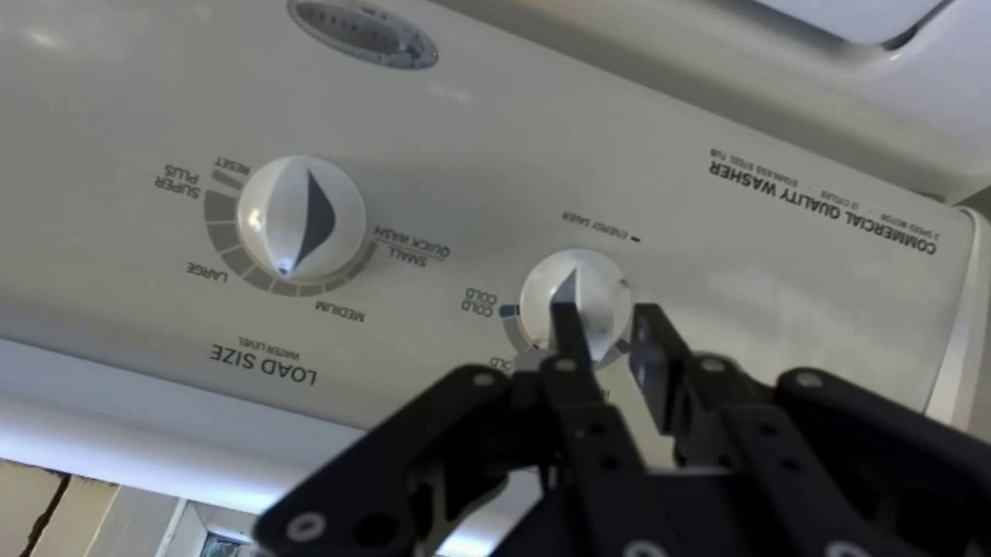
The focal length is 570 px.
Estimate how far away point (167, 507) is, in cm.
36.7
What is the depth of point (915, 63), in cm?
20.7
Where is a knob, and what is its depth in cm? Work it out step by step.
Location: (300, 203)
Edge pixels: (242, 240), (361, 195)
Apparent span = √((361 - 242)² + (240 - 195)²) = 127 px
True span ≈ 4.0 cm
Distance = focal length × true span / apparent span = 570 × 4.0 / 127 = 18.0 cm
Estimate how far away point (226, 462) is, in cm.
17.9
